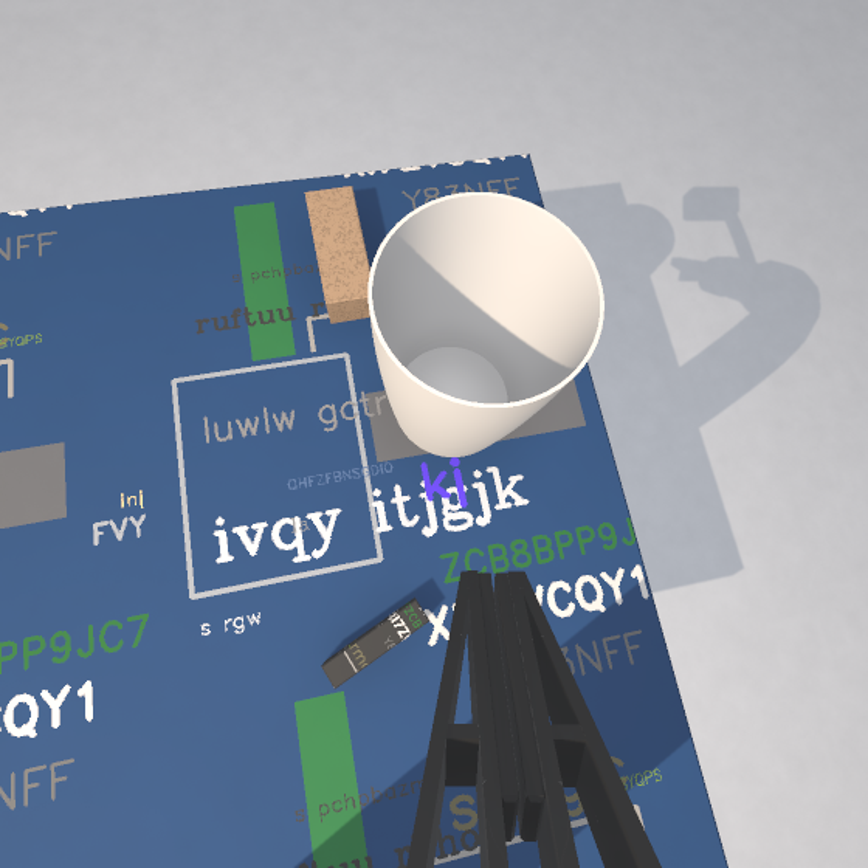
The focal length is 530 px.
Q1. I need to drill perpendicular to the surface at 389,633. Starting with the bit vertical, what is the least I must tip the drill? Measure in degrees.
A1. 1 deg

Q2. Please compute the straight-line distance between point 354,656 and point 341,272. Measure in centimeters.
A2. 24 cm

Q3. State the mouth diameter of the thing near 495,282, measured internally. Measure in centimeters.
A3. 10 cm

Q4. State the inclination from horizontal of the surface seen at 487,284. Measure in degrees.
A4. 86 deg

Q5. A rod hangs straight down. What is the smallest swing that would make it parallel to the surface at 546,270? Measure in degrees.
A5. 2 deg

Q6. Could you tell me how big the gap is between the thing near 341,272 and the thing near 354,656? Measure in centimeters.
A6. 19 cm

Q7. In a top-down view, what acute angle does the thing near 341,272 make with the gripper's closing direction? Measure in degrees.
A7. 77 deg

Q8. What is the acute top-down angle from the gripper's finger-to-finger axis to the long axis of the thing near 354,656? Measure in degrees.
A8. 34 deg

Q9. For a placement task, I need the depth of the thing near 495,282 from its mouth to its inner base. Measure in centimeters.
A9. 14 cm

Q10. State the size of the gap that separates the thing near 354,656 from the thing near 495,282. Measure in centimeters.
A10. 9 cm

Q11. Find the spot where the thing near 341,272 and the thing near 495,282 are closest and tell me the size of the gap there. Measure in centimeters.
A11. 4 cm

